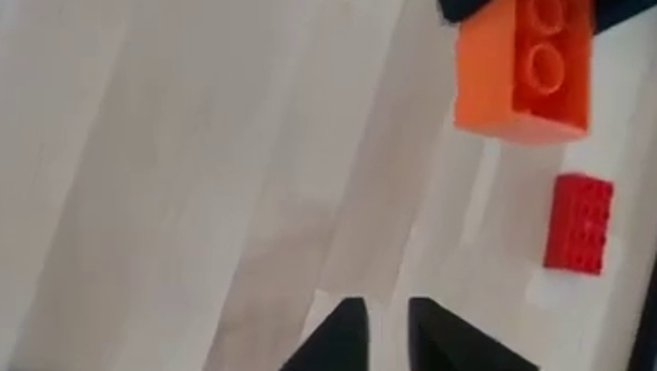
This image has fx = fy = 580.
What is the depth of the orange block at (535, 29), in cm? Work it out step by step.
Actual size ≈ 3.6 cm
Edges: (460, 27), (592, 31)
Apparent size = √((592 - 460)² + (31 - 27)²) = 132 px
Depth = focal length · actual size / apparent size = 580 · 3.6 / 132 = 15.8 cm
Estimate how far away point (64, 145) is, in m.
0.290
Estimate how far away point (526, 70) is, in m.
0.146
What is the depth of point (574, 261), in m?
0.368
